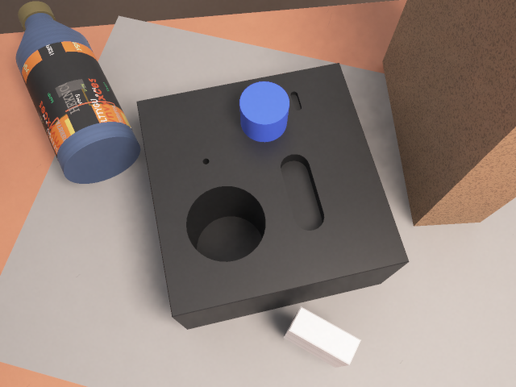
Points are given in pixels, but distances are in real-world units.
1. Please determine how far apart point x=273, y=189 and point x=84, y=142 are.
15 cm
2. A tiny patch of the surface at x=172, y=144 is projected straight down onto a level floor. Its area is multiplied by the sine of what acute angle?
90°
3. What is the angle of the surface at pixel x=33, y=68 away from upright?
57°
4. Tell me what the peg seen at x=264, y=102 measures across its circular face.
3 cm
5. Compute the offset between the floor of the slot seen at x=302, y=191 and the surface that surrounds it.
1 cm
